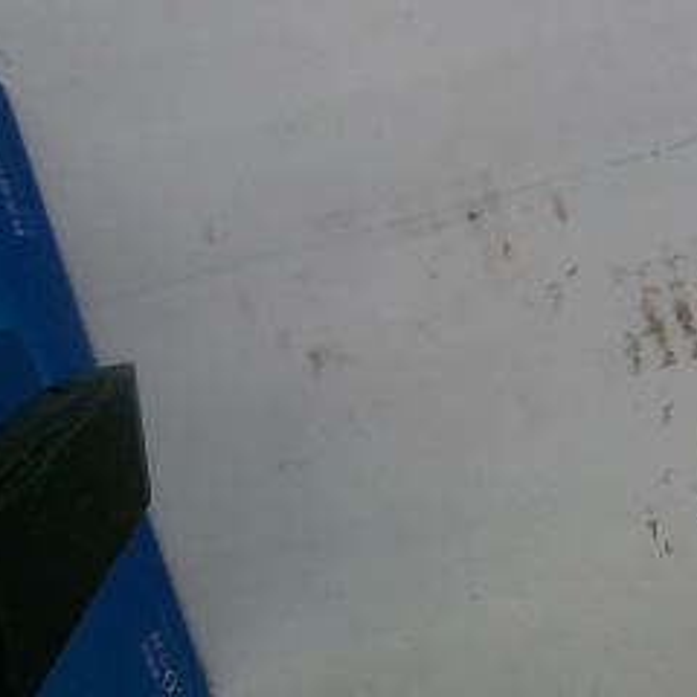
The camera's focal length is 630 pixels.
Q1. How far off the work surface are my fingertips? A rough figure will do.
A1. I'd estimate 5 in.

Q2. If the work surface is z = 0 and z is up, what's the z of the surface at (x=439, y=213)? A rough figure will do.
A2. Its height is 0 in.

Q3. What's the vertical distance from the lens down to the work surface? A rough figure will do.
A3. The camera is at 9 in.

